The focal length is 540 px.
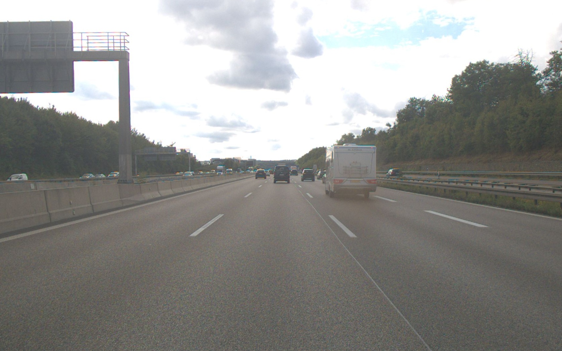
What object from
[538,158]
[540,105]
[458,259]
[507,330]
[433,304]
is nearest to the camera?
[507,330]

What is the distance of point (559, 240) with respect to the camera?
11.6 meters

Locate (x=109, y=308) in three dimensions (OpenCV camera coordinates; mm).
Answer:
(-1876, 1389, 5931)

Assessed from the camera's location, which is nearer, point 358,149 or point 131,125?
point 358,149

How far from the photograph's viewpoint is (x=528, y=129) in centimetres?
6463

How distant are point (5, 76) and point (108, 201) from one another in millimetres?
15935

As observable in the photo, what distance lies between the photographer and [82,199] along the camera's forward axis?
18226mm

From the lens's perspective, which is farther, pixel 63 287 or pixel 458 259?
pixel 458 259

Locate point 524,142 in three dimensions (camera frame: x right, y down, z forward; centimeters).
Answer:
(2885, -368, 6284)

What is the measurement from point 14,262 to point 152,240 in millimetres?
3166

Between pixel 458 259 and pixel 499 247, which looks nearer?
pixel 458 259

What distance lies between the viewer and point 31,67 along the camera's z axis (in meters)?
31.9

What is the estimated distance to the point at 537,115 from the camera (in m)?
63.2

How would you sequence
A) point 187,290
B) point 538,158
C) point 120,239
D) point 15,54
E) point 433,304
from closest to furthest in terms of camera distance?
point 433,304 → point 187,290 → point 120,239 → point 15,54 → point 538,158

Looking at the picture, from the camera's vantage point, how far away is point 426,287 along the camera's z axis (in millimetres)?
6992

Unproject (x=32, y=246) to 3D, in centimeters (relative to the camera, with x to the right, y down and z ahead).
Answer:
(-487, 133, 1070)

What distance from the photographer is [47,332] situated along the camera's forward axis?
200 inches

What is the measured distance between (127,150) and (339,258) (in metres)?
23.9

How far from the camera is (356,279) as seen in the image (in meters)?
7.47

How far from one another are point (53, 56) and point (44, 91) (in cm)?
218

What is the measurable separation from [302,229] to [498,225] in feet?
17.9

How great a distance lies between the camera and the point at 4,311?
19.1 ft

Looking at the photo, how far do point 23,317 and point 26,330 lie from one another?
20.7 inches
